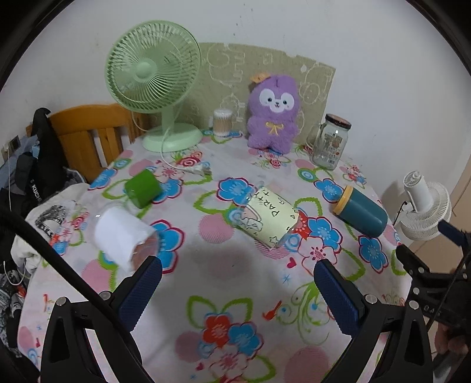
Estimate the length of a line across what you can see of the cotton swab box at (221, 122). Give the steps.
Physical size ≈ 5.6 cm
Edges: (212, 122), (232, 123)
Apparent size = sqrt((232 - 212)^2 + (123 - 122)^2) = 20 px
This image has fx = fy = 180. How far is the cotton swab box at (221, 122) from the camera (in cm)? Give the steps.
Depth = focal length * physical size / apparent size = 180 * 5.6 / 20 = 50.4 cm
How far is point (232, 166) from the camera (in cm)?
39.2
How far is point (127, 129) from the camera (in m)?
0.53
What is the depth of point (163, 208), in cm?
28.3
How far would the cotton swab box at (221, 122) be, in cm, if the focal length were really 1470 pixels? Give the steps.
Depth = focal length * physical size / apparent size = 1470 * 5.6 / 20 = 411.6 cm
